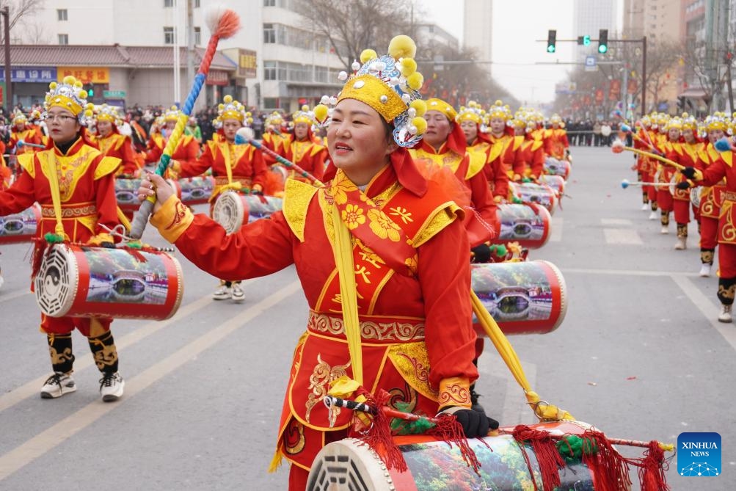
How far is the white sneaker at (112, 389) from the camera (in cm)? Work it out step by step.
Opposite edges: (112, 372), (112, 402)
Physical size across the line of sight ~ 19.4 cm
Apparent size = 402 - 372 = 30 px
Focal length ~ 1000 px
Depth = focal length * physical size / apparent size = 1000 * 19.4 / 30 = 646.7 cm
